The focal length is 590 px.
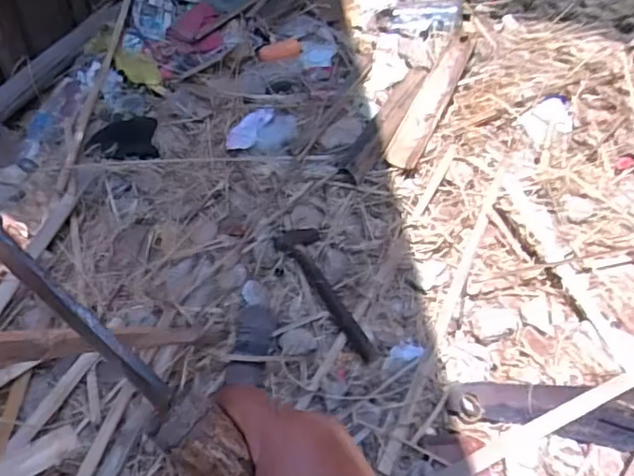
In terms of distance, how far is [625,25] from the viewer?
4.250 feet

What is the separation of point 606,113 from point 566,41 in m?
0.240

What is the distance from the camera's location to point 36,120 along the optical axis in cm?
100.7

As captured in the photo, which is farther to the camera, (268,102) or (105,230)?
(268,102)

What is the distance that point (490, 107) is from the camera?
1108mm

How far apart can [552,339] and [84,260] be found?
2.199 feet

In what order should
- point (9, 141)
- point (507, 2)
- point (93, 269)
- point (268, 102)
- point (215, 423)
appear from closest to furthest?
point (215, 423), point (93, 269), point (9, 141), point (268, 102), point (507, 2)

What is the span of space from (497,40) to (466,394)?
81.9 cm

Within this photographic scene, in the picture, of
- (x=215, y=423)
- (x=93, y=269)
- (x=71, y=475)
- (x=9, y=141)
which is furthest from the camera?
(x=9, y=141)

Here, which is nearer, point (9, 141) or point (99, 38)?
point (9, 141)

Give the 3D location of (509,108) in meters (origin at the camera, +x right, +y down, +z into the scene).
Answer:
(0.358, -0.241, 1.101)

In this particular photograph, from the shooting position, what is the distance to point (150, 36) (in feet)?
3.746

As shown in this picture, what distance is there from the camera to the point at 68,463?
703mm

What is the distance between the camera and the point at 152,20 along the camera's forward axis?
116.2 centimetres

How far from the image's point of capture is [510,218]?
3.114 feet

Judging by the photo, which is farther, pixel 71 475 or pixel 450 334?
pixel 450 334

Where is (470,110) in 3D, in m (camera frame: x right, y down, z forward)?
(0.286, -0.238, 1.105)

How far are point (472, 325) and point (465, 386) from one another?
108 millimetres

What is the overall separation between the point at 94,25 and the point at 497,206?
0.815 m

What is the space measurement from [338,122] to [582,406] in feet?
1.905

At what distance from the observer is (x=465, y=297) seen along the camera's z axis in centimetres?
86.8

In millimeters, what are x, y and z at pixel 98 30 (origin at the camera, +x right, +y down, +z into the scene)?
(-411, -390, 1117)

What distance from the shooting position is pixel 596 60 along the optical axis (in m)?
1.191
